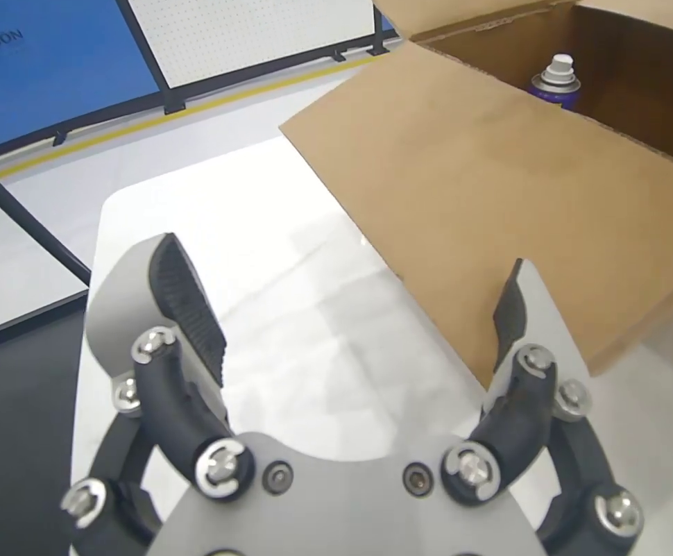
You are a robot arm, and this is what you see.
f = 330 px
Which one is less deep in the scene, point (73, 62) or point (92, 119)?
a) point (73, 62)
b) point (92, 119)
a) point (73, 62)
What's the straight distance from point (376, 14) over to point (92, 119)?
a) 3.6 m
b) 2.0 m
b) 2.0 m
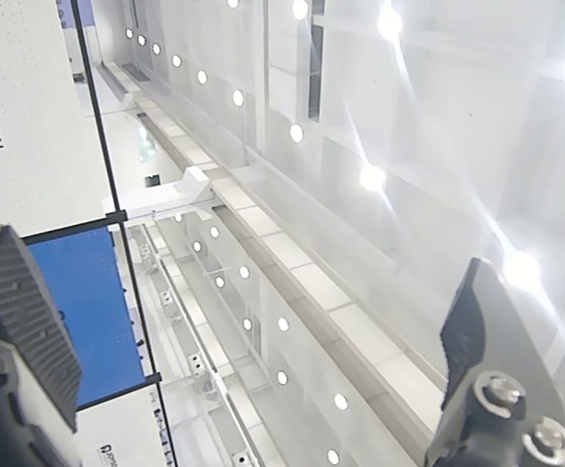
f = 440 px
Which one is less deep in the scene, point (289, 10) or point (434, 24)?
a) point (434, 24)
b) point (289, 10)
a) point (434, 24)
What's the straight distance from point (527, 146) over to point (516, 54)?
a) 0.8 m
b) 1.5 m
a) 0.8 m
